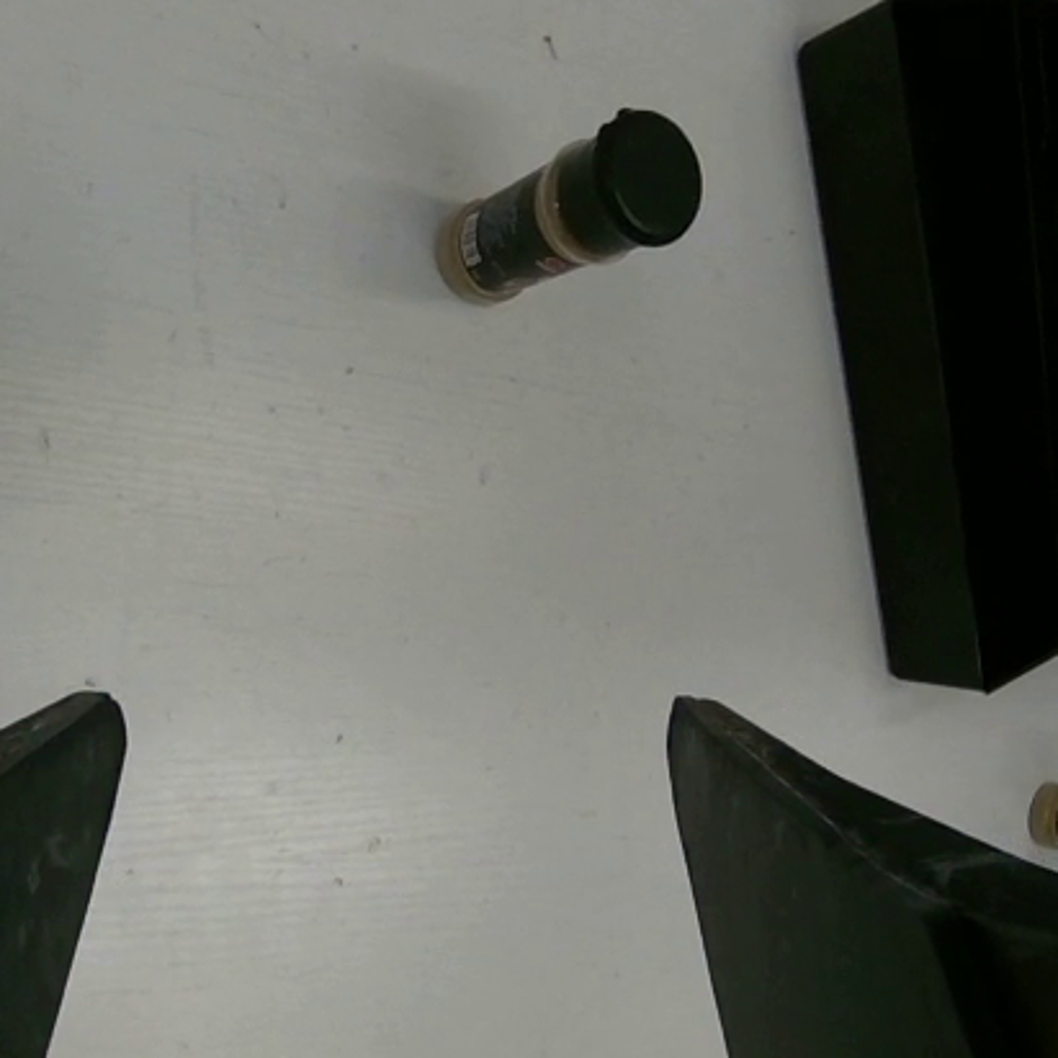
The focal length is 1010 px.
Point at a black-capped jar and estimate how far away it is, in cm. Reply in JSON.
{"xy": [613, 194], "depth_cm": 30.3}
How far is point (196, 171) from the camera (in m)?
0.346
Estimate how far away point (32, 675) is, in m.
0.330
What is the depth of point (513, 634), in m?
0.418
